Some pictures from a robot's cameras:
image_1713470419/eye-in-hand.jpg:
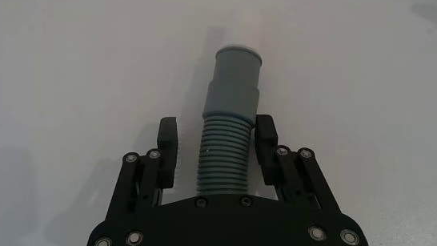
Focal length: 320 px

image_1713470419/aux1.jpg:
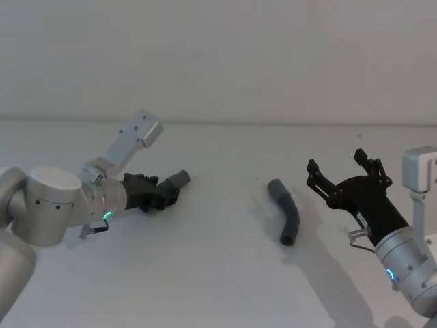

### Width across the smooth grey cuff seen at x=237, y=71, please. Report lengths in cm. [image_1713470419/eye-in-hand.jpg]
roughly 2.5cm

